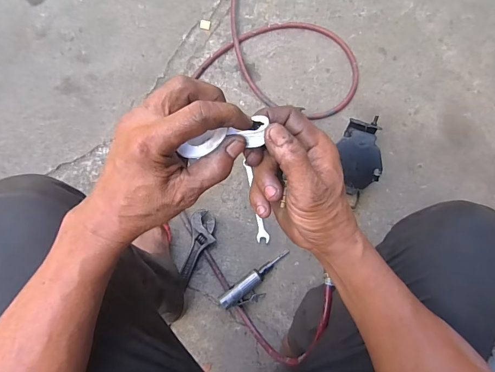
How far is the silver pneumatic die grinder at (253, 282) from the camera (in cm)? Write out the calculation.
Edge pixels: (220, 306), (289, 251)
Real size ≈ 19.3 cm
Apparent size = sqrt((289 - 220)^2 + (306 - 251)^2) = 88 px
Focal length ≈ 350 px
Distance = focal length * real size / apparent size = 350 * 19.3 / 88 = 76.8 cm
